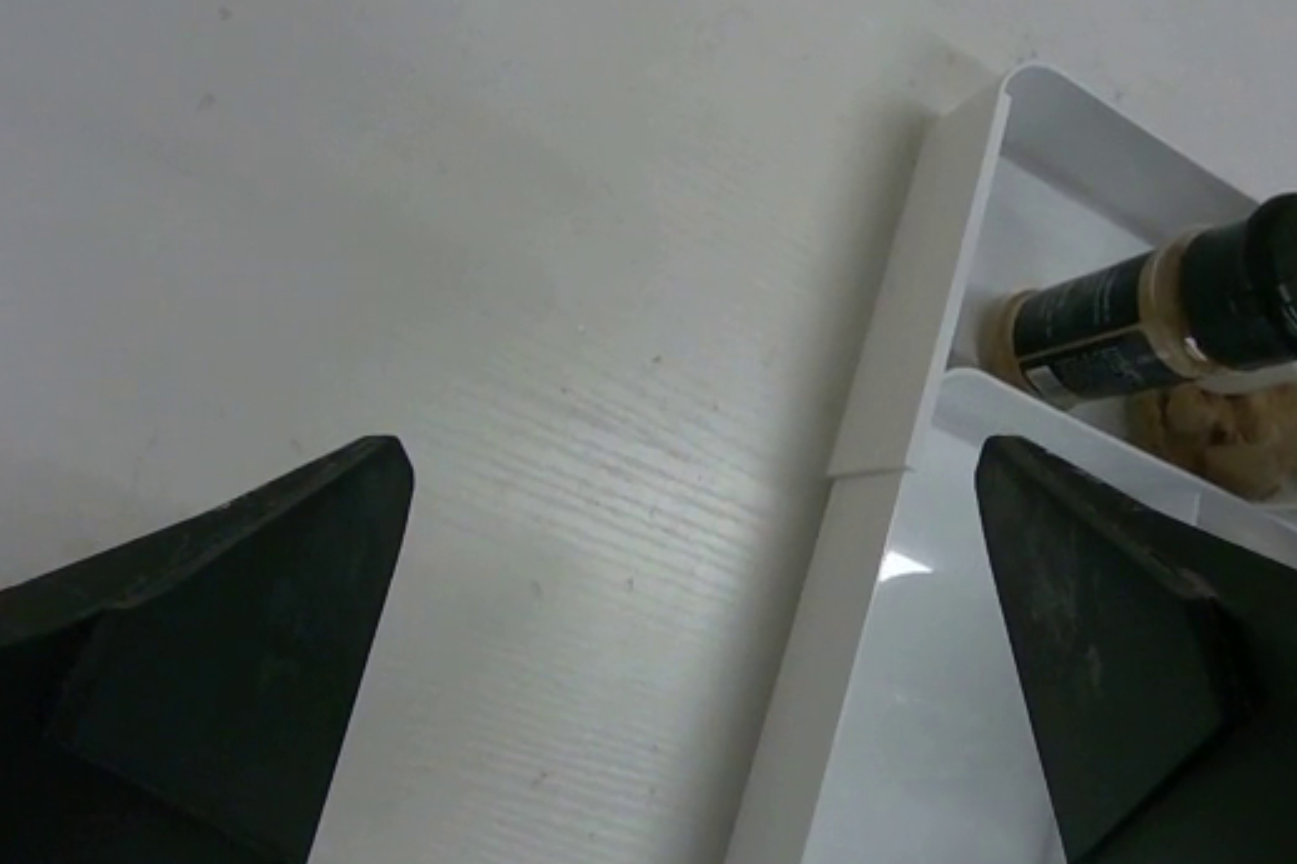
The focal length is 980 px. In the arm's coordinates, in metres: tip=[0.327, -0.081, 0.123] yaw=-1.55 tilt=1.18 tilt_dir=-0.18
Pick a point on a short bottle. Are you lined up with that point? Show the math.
Short bottle: pixel (1265, 289)
Where the gripper would land if lowered straight down: (517, 517)
Error right in the picture ≈ 0.142 m
Error up in the picture ≈ 0.046 m
Picture right, in the arm's axes = (cos(yaw), sin(yaw)) = (cos(-1.55), sin(-1.55)) = (0.021, -1.000)
Picture up, in the arm's axes = (-sin(yaw), cos(yaw)) = (1.000, 0.021)
Move = error right · picture right + error up · picture up = 0.142 · (0.021, -1.000) + 0.046 · (1.000, 0.021) = (0.049, -0.141) m
Target = tip + move = (0.327, -0.081) + (0.049, -0.141) = (0.376, -0.222) m
Distance to move = √(0.049² + (-0.141)²) = 0.149 m
Lined up (within 0.02 m)? 0.149 ≥ 0.02, so no
